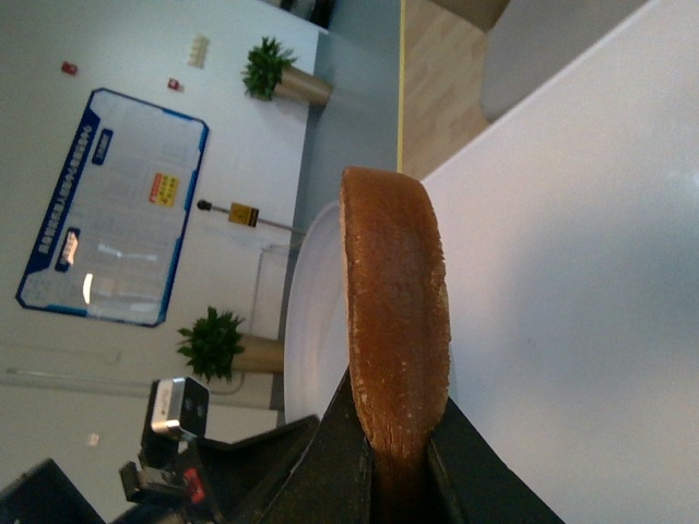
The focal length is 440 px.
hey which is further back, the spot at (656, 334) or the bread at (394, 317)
spot at (656, 334)
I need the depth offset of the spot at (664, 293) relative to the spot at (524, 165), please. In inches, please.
-8
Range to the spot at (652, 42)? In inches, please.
19
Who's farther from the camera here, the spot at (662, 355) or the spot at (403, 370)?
spot at (662, 355)
